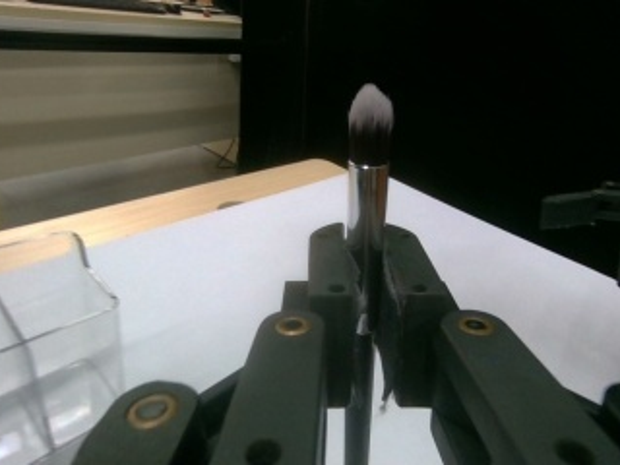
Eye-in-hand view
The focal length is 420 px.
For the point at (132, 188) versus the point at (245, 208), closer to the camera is the point at (245, 208).
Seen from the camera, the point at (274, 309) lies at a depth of 0.4 meters.
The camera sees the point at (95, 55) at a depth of 1.4 meters.
